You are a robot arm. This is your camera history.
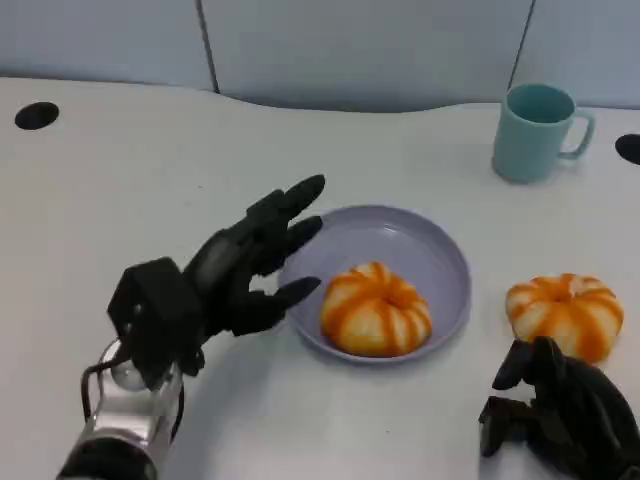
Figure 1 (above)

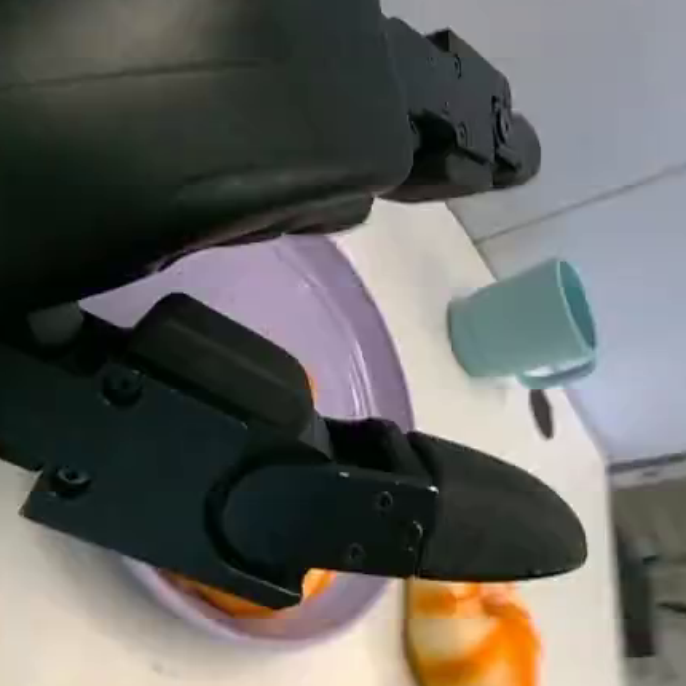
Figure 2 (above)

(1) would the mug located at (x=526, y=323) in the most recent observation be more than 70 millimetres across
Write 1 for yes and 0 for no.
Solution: 1
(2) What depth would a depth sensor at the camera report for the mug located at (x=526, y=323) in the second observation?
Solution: 442 millimetres
